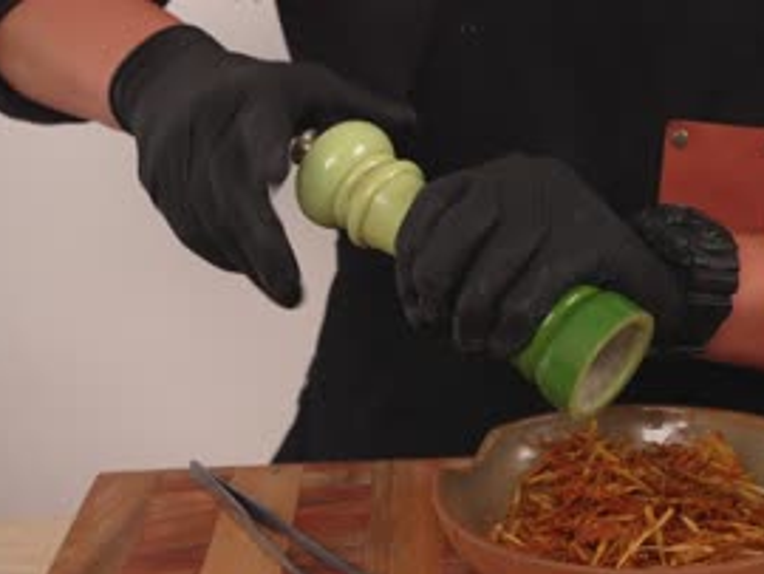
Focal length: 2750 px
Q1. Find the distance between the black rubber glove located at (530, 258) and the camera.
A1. roughly 1.24 metres

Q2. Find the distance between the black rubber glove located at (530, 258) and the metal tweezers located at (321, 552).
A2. roughly 0.19 metres

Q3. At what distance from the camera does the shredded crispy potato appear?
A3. roughly 1.28 metres

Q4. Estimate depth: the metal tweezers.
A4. roughly 1.32 metres

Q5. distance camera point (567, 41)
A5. roughly 1.50 metres

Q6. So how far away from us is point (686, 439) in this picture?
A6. roughly 1.39 metres

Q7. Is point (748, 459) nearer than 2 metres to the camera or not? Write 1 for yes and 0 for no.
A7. 1

